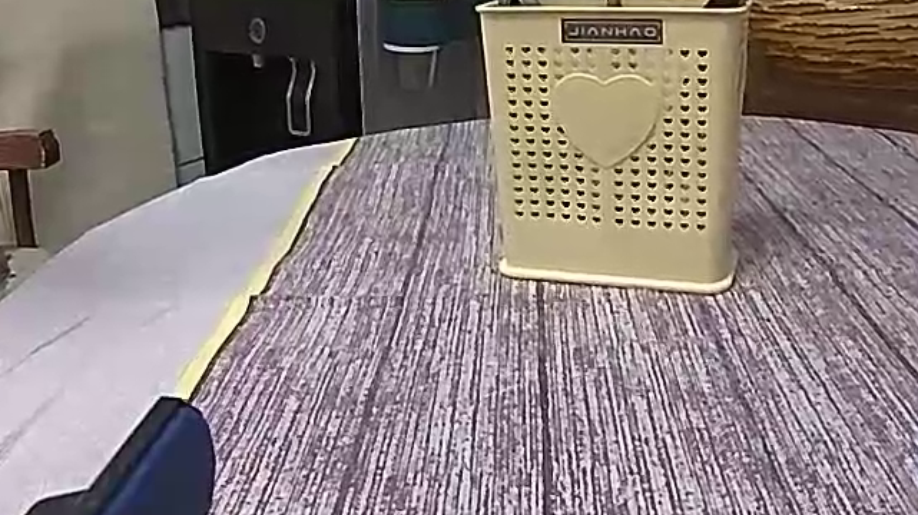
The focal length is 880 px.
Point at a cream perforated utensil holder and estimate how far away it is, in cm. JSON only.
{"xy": [616, 105], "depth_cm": 46.0}
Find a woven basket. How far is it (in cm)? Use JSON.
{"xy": [822, 20], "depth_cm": 99.3}
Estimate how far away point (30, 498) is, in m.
0.281
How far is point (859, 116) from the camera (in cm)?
95.1
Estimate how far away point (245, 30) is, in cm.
114.3
